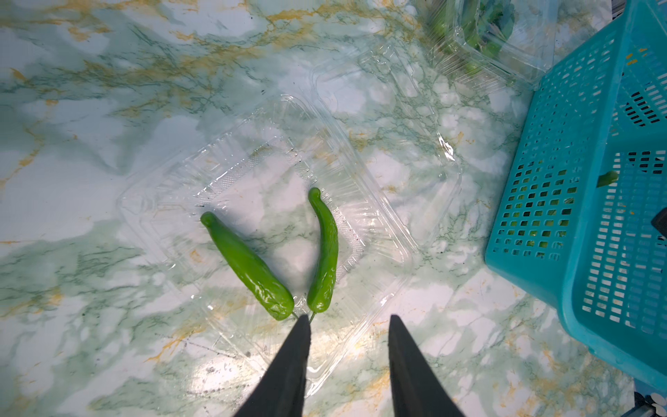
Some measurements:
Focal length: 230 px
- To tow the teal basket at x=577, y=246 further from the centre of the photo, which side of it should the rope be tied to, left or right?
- Right
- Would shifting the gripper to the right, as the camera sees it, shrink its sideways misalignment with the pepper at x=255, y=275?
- No
